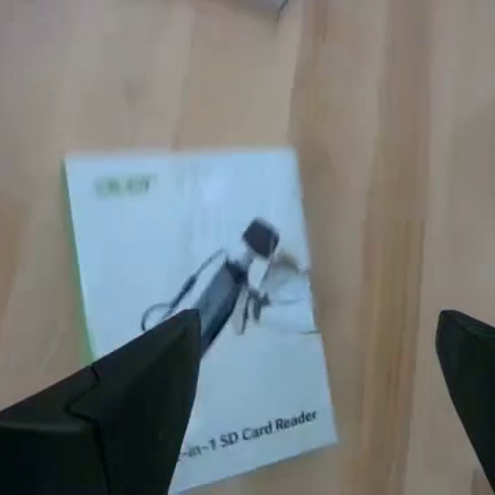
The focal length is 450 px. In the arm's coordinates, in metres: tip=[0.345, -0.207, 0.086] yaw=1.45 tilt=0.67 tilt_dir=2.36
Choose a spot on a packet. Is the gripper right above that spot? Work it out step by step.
Packet: pixel (187, 275)
Where the gripper would land: (238, 328)
Gap right in the picture: about -0.019 m
Gap up in the picture: about 0.019 m
Picture right, in the arm's axes = (cos(yaw), sin(yaw)) = (cos(1.45), sin(1.45)) = (0.121, 0.993)
Picture up, in the arm's axes = (-sin(yaw), cos(yaw)) = (-0.993, 0.121)
Move = gap right * picture right + gap up * picture up = -0.019 * (0.121, 0.993) + 0.019 * (-0.993, 0.121) = (-0.021, -0.017) m
Target = tip + move = (0.345, -0.207) + (-0.021, -0.017) = (0.324, -0.224) m
Distance to move = sqrt((-0.021)^2 + (-0.017)^2) = 0.027 m
Lined up (within 0.02 m)? 0.027 >= 0.02, so no
